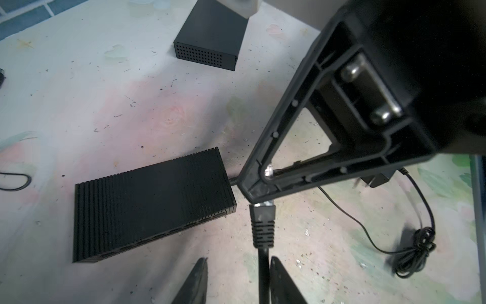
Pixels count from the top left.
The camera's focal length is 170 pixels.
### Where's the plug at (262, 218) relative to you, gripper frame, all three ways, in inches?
Right by 0.5 inches, up by 1.1 inches, forward by 0.1 inches

